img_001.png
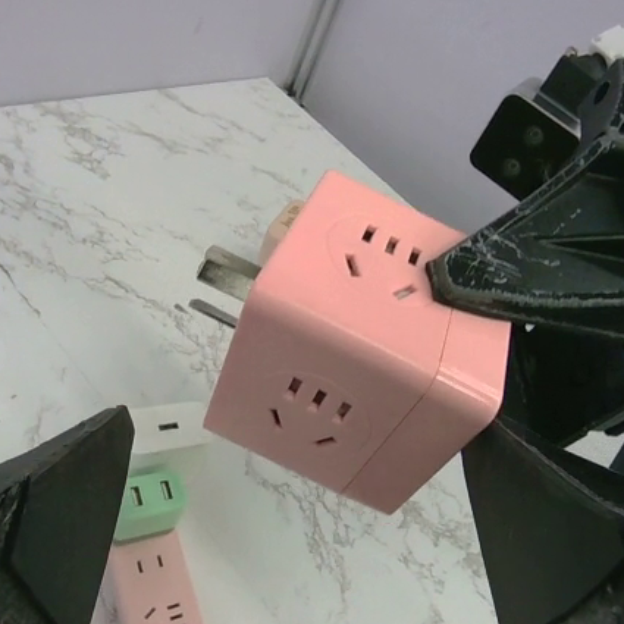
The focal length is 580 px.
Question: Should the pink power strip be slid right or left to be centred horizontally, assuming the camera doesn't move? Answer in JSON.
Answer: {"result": "right"}

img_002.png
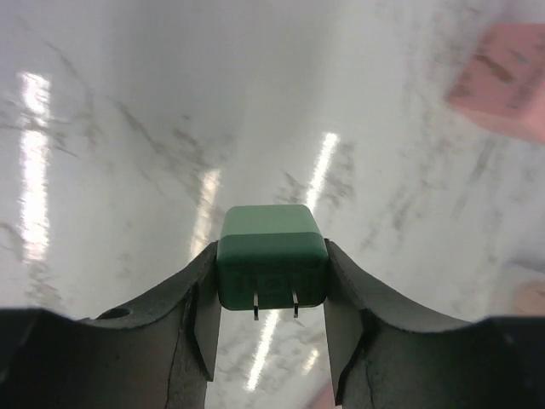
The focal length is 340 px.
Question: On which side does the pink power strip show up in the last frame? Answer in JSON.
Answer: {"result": "right"}

